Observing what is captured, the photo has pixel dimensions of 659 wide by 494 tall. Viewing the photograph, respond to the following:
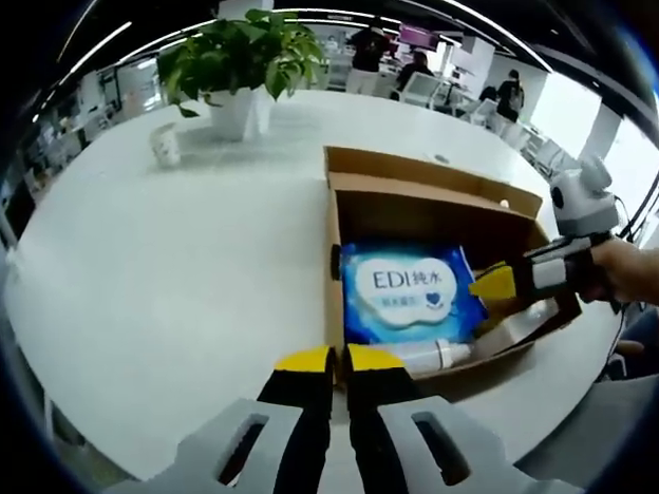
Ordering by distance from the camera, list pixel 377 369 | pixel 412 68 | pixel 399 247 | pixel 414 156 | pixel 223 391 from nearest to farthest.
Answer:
pixel 377 369 < pixel 223 391 < pixel 399 247 < pixel 414 156 < pixel 412 68

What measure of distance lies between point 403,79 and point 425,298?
2.798 meters

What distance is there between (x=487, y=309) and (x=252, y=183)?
1.245 feet

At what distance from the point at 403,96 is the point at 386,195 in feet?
8.824

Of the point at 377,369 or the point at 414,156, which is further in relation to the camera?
the point at 414,156

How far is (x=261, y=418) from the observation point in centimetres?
5.4

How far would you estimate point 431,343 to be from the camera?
0.538ft

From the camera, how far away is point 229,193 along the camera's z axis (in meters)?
0.321

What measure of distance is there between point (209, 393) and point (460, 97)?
445.0 cm

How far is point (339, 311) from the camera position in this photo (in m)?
0.123

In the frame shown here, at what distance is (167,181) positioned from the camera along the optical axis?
0.341 m

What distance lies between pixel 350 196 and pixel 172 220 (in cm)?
27.1

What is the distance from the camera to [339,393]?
168mm

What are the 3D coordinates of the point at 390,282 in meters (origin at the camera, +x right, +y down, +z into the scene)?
(0.058, 0.034, 0.210)

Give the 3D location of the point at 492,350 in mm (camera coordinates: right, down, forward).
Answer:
(157, 102, 158)

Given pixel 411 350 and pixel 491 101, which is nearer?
pixel 411 350

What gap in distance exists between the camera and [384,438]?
0.150ft

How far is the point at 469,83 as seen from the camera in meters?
2.624

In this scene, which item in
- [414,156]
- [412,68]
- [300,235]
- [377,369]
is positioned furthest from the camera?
[412,68]

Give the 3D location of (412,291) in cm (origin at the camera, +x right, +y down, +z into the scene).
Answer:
(8.0, 4.3, 20.4)

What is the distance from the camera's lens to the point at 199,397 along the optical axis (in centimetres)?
14.7

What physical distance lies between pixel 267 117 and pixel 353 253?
44.5 centimetres
